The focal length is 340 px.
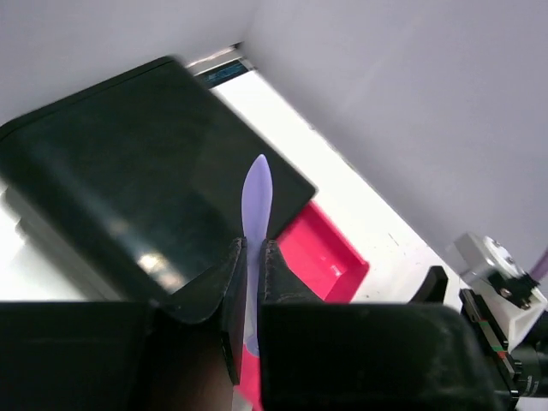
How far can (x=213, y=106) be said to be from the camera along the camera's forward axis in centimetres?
30.6

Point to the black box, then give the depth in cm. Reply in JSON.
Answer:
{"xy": [128, 172], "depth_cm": 24.2}

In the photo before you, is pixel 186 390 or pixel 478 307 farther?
pixel 478 307

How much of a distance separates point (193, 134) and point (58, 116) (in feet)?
0.320

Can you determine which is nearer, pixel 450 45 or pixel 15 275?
pixel 15 275

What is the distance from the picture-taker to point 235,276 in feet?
0.355

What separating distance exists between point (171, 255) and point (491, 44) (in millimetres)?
483

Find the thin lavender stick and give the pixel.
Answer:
(257, 193)

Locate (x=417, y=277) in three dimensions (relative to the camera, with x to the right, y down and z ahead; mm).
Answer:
(249, 115, 556)

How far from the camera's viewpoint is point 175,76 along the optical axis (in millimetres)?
304

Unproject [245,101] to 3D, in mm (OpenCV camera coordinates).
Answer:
(-39, -188, 589)

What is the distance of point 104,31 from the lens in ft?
1.299

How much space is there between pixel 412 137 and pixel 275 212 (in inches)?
15.79

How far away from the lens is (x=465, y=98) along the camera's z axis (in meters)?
0.489

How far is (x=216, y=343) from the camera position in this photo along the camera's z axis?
0.257 feet

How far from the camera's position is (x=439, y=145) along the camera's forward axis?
1.806ft

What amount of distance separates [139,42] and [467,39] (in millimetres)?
443

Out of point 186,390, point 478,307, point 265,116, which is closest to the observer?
point 186,390

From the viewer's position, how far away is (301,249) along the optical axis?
0.341 m
